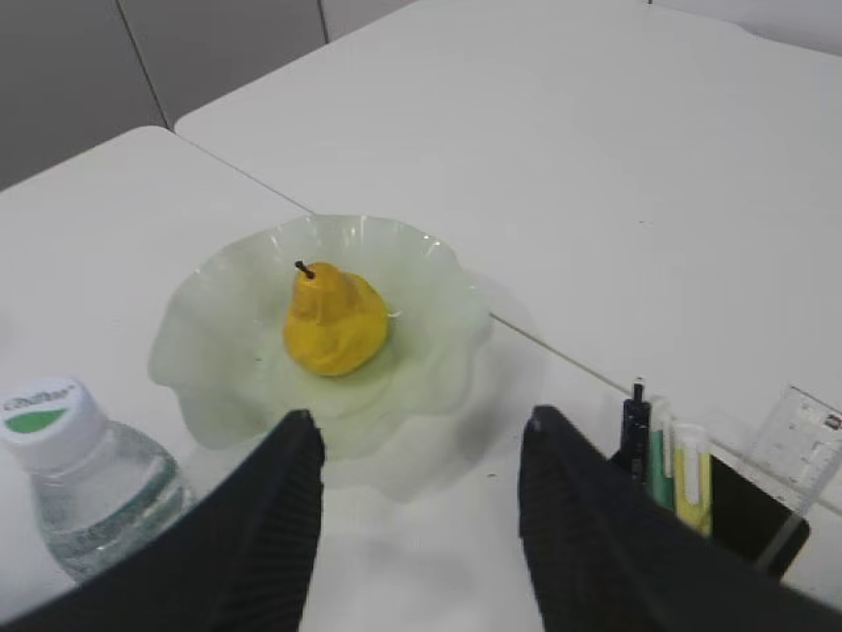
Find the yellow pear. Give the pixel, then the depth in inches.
(x=336, y=320), 17 inches
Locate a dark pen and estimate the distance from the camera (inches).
(x=634, y=427), 11 inches
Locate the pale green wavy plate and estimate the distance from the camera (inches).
(x=186, y=357), 17 inches
